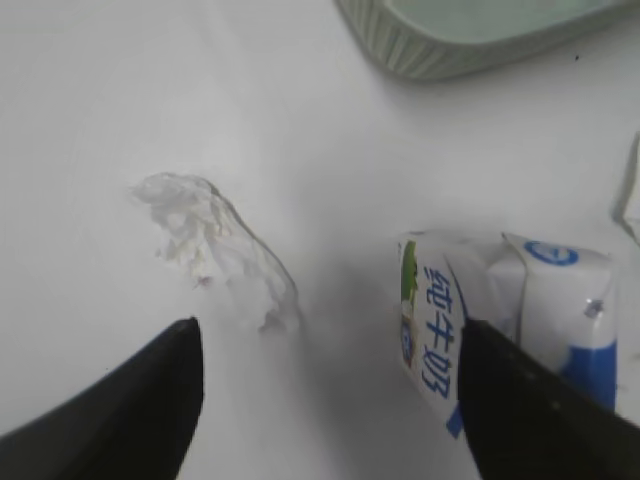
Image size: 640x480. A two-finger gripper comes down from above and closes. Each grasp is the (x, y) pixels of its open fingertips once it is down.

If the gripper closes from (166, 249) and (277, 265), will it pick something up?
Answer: No

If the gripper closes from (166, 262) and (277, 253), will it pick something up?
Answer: No

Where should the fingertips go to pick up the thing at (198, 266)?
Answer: [[171, 298], [265, 213]]

